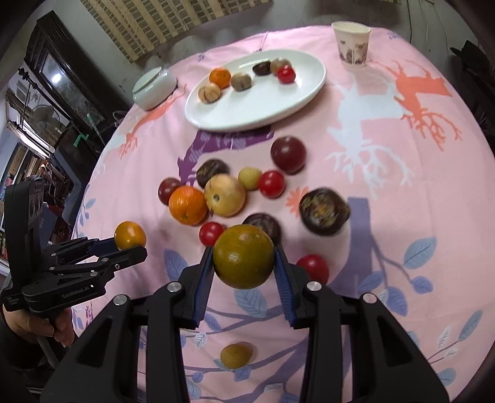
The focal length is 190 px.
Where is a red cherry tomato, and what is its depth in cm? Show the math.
Pixel: (272, 182)
Edges: (272, 170), (272, 198)
Apparent size = 198 - 170 = 28 px
Real size ≈ 2.9 cm
Distance = focal length · real size / apparent size = 190 · 2.9 / 28 = 19.7 cm
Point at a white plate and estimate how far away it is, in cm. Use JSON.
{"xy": [269, 101], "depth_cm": 27.2}
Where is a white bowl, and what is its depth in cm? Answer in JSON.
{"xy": [157, 84], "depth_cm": 40.0}
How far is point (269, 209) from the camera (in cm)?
20.4
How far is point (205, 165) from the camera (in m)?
0.239
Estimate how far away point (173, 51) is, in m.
0.839
